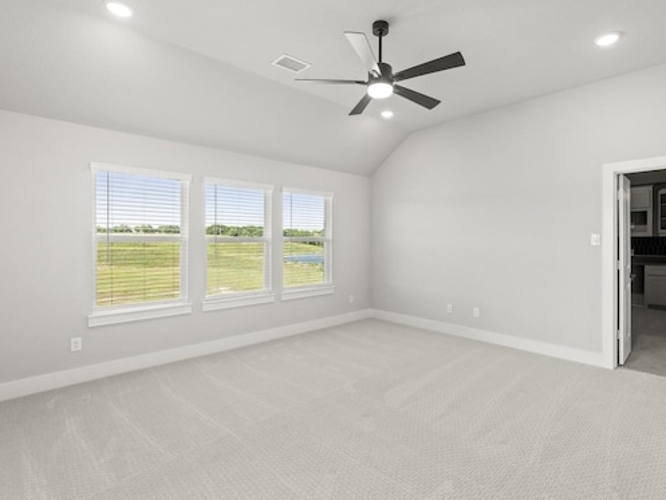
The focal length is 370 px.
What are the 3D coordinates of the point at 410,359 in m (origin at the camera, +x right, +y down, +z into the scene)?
(0.91, 1.26, 4.20)

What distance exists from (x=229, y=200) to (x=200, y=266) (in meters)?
0.92

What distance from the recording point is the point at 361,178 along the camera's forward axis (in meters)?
6.34

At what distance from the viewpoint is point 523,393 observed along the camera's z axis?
3196mm

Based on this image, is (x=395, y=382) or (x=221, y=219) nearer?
(x=395, y=382)

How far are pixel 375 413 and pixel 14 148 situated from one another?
3904 mm

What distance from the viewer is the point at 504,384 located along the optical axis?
3.42 meters

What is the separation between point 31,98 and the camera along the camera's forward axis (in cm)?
345

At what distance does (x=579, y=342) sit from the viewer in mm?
3911

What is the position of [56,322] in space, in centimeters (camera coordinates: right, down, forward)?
(-258, 68, 378)

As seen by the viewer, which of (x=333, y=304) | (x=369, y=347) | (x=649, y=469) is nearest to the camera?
(x=649, y=469)

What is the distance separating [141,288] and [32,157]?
1575 mm

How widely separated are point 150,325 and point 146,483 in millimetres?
2292

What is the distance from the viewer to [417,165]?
18.5 ft

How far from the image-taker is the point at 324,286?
5.91m

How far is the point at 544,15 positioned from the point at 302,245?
412cm

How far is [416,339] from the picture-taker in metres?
5.00

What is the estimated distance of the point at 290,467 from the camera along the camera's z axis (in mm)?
2330

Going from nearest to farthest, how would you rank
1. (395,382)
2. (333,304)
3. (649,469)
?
(649,469)
(395,382)
(333,304)

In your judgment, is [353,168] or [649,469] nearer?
[649,469]

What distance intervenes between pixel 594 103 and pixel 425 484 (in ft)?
13.2

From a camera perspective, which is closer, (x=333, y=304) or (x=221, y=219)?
(x=221, y=219)

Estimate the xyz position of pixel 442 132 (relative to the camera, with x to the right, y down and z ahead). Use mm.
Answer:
(1627, -1729, 5233)
